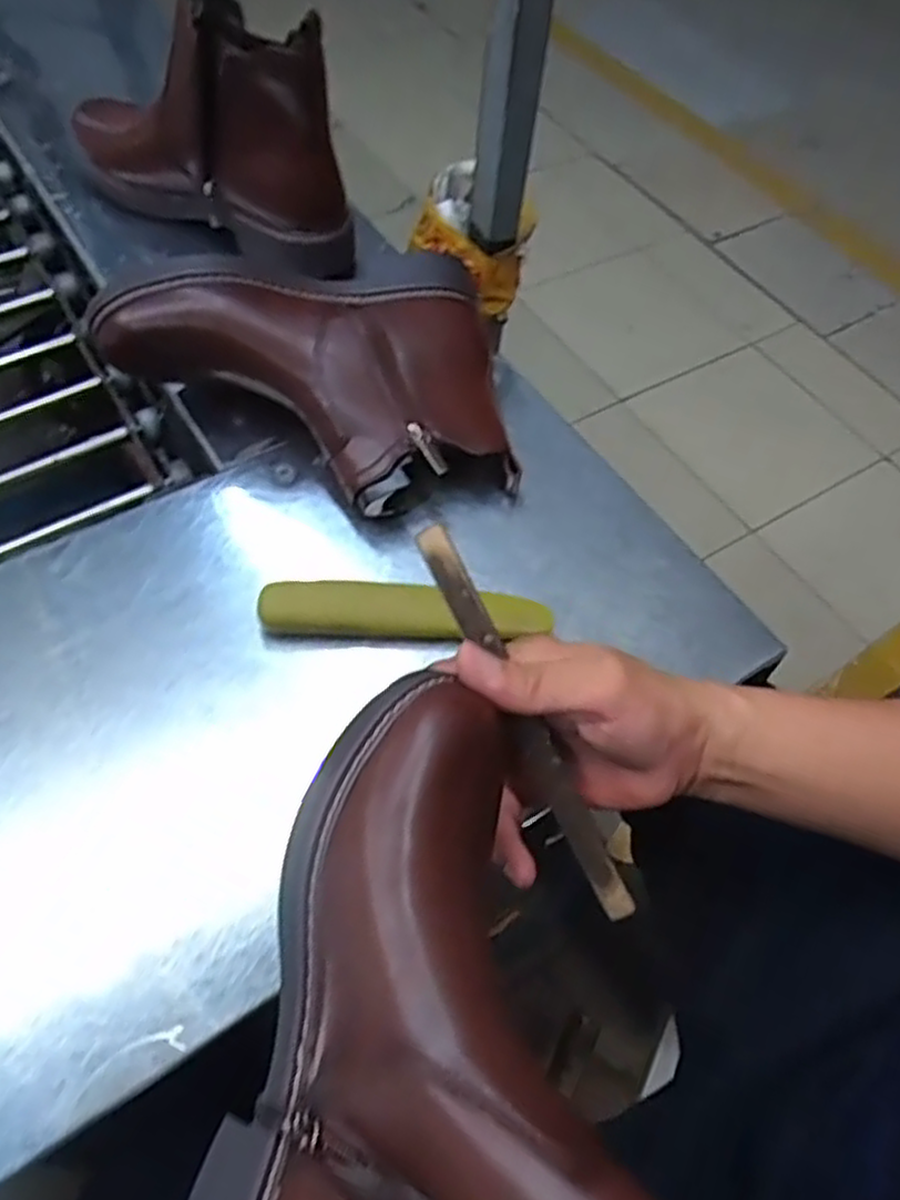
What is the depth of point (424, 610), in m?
0.45
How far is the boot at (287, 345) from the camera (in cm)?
50.8
